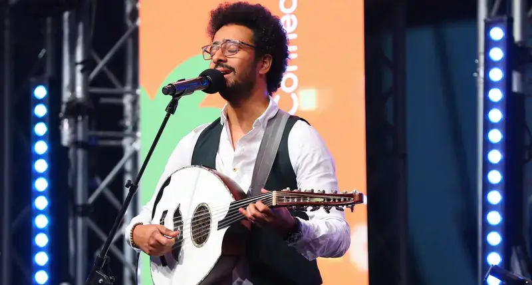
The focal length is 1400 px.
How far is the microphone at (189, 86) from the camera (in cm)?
571.9
